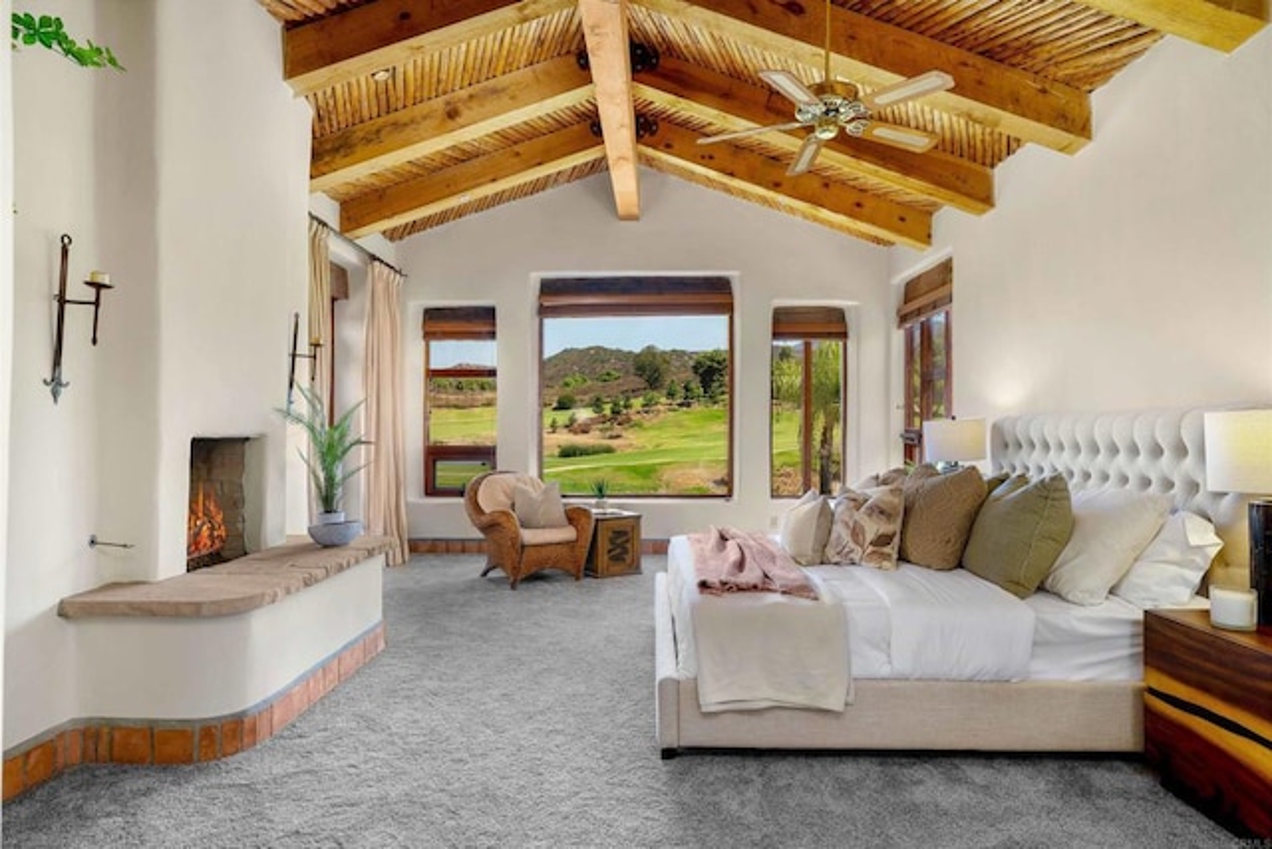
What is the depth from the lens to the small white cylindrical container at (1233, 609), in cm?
217.2
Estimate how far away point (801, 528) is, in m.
3.479
